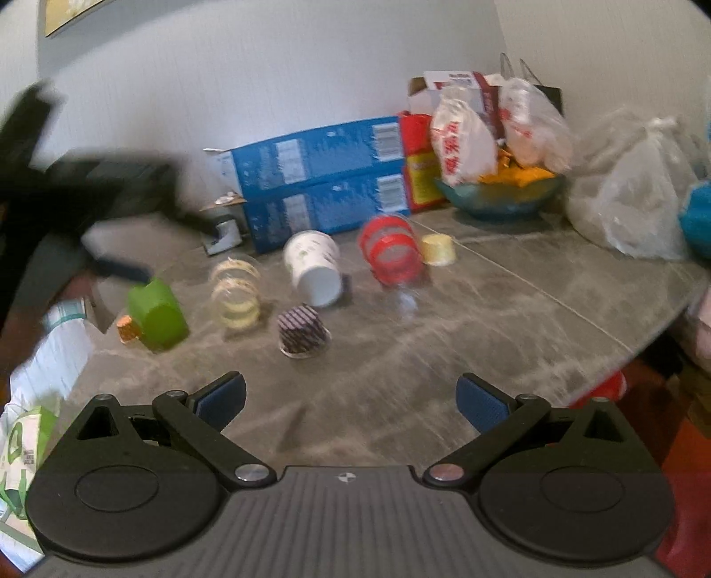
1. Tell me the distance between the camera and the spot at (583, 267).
~32.8 centimetres
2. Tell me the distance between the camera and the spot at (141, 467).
~4.9 centimetres
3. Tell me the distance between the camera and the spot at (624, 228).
~30.8 centimetres
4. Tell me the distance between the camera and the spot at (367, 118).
~78.5 centimetres
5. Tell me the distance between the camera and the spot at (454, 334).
~28.1 centimetres
